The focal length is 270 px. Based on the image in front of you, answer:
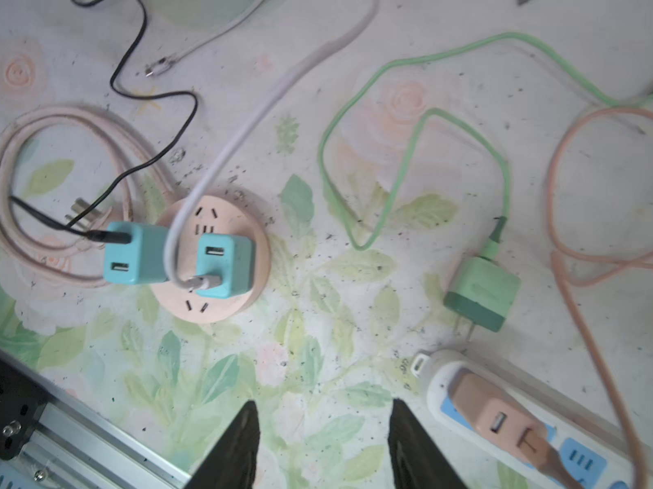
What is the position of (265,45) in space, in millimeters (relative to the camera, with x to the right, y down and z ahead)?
(-57, -171, 261)

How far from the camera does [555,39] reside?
0.245 meters

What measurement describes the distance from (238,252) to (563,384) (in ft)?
0.945

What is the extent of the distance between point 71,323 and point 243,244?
0.705 feet

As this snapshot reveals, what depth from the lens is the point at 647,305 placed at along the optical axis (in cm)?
23.0

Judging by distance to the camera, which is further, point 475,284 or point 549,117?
point 549,117

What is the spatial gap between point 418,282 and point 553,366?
0.434ft

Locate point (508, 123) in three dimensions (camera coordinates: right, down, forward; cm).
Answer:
(15.7, -9.8, 24.4)

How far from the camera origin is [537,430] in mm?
161

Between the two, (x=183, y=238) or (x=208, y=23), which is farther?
(x=208, y=23)

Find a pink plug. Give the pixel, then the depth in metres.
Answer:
(494, 419), 0.164 metres

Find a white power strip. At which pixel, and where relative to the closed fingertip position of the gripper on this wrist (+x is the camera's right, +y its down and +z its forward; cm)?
[435,382], offset (8.7, 4.6, 12.0)

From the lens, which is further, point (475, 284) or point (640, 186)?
point (640, 186)

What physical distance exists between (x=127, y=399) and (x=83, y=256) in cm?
13.8

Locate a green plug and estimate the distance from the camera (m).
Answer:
(482, 291), 0.214 m

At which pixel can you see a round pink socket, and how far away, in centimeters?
(211, 309), 22.5 centimeters

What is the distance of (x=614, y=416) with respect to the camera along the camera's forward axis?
0.747 ft

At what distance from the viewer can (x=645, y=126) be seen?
23.7cm

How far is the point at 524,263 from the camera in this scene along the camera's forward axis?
0.781ft

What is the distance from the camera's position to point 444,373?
0.211 m

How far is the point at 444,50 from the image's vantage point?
251 millimetres
